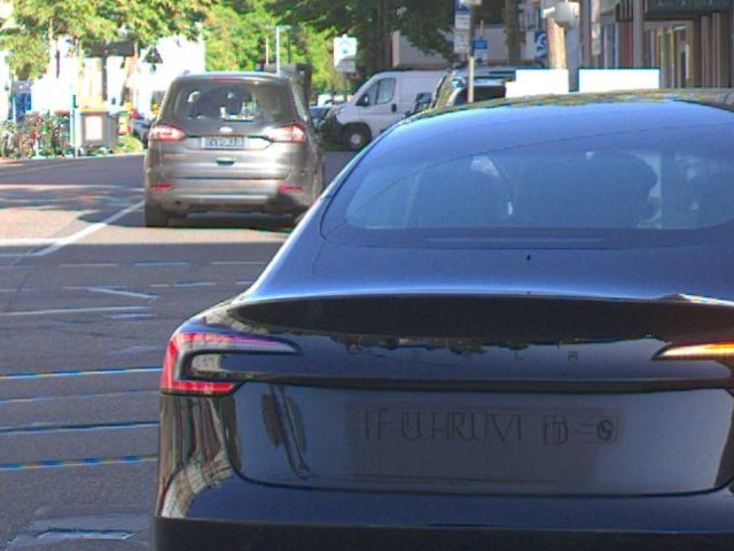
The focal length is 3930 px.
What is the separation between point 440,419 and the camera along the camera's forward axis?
7.93 m

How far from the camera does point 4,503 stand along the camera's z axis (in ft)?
44.0

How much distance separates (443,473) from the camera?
25.5 feet

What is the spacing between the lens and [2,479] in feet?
47.0

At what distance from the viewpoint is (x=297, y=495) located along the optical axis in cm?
799

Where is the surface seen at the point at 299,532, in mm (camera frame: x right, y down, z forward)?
(-136, 513, 7966)

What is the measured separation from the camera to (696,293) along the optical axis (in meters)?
7.93

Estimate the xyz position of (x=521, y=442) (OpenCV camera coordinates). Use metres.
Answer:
(0.31, 0.33, 7.91)

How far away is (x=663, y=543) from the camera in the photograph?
7.71 meters

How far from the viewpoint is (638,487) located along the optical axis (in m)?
7.84

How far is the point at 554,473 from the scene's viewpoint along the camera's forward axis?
7.83m

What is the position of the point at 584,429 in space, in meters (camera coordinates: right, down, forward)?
(0.44, 0.31, 7.89)
